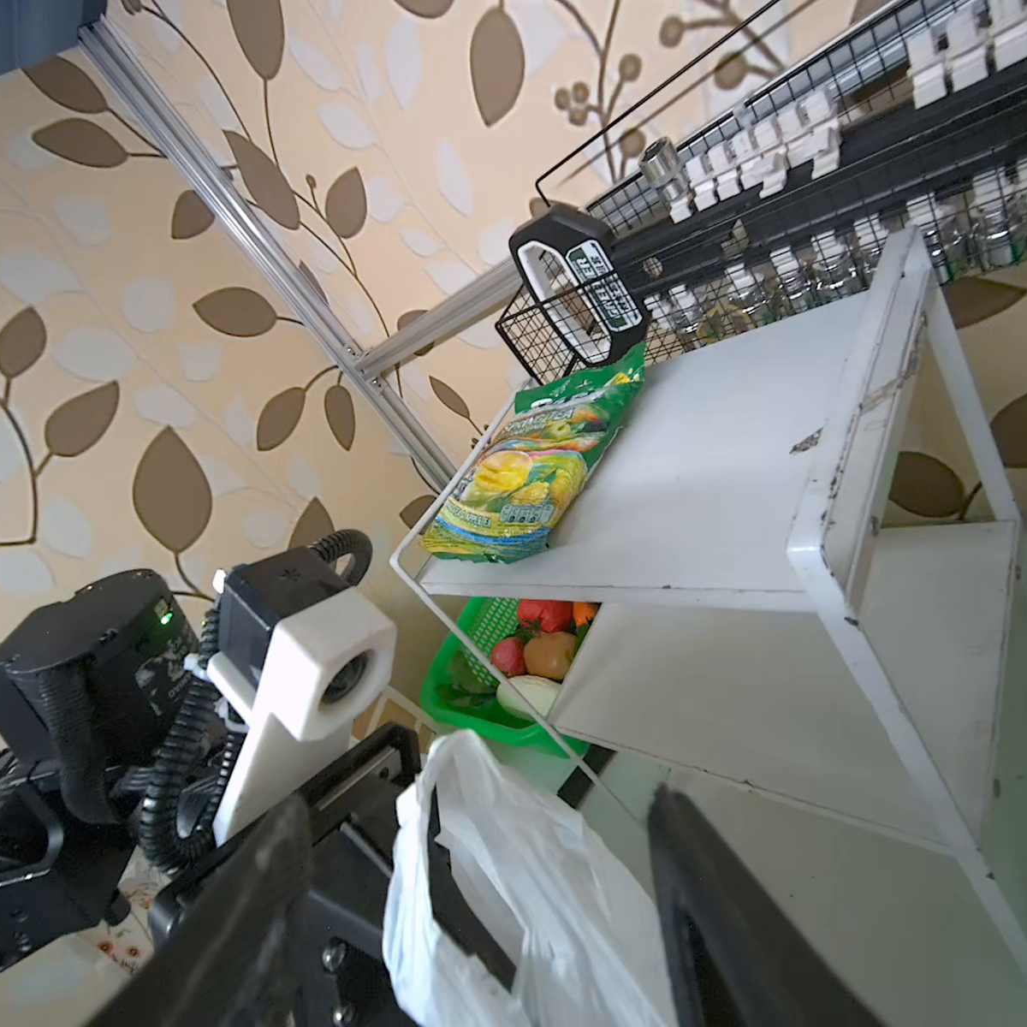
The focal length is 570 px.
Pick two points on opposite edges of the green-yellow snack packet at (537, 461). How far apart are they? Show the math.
True size ≈ 16.6 cm
Endpoints: (471, 560), (601, 367)
Apparent size = √((601 − 471)² + (560 − 367)²) = 233 px
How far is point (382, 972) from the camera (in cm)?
18.1
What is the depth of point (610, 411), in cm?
36.8
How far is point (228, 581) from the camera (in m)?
0.162
